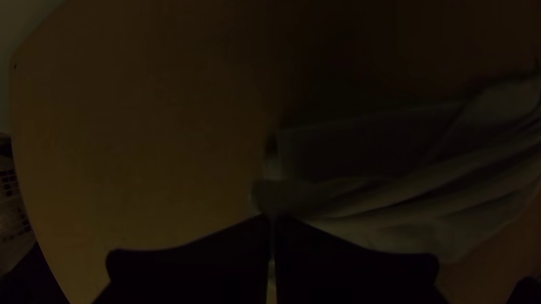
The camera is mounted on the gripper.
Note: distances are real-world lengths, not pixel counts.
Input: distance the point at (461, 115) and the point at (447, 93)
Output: Around 2.4 centimetres, point to point.
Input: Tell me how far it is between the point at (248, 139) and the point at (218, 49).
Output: They're about 7.3 centimetres apart.
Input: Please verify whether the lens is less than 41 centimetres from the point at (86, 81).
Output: yes
